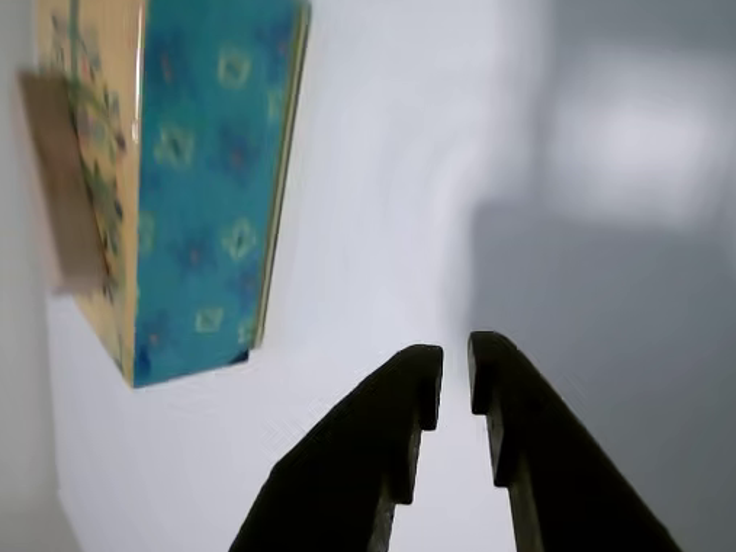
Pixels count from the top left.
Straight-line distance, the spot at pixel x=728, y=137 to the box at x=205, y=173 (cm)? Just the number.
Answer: 14.6
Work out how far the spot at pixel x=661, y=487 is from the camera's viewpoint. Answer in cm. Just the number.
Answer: 15.8
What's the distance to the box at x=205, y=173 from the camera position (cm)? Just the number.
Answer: 22.8
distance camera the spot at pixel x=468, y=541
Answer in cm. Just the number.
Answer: 20.2
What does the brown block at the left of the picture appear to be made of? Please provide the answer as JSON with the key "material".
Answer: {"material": "wood"}
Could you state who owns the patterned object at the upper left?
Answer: The owner of that object cannot be determined from the photograph.
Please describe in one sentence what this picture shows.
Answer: The picture shows the two dark fingers of a gripper above a pale surface, with a teal and yellow patterned box-like object and a brown block at the upper left.
